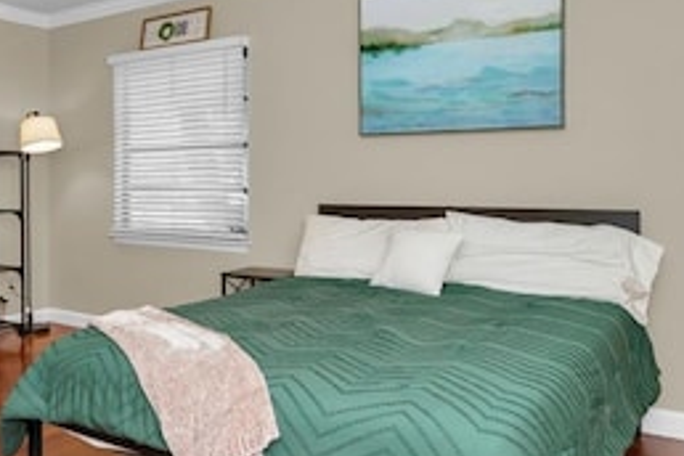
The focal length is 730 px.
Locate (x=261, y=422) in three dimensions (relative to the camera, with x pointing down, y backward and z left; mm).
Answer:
(522, -1964, 231)

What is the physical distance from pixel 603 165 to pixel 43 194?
4075 mm

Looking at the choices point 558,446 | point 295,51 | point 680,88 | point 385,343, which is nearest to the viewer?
point 558,446

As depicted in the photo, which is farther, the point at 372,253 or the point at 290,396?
the point at 372,253

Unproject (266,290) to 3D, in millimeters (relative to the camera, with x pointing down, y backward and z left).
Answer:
(299, -3525, 389)

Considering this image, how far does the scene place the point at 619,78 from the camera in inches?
149

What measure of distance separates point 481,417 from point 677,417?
2309mm

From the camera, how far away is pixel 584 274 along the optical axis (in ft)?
11.4

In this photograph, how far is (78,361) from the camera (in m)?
2.30

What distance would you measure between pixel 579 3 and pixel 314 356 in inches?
98.5

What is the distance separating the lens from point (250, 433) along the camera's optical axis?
6.43 feet

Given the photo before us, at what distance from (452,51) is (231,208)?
174cm

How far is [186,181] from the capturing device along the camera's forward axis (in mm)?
5029

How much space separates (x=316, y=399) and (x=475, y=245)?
6.41 ft

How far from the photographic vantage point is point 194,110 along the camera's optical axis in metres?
4.95

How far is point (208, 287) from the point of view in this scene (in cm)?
499

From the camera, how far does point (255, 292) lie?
3.45m

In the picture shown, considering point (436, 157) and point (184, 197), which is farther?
point (184, 197)

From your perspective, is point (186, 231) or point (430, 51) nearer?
point (430, 51)

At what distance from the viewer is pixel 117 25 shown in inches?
206

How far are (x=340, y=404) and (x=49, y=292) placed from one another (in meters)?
4.45

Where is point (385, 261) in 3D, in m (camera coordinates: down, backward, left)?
(0.16, -3.71, -0.18)

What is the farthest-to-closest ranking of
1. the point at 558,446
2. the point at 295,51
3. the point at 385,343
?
the point at 295,51 → the point at 385,343 → the point at 558,446
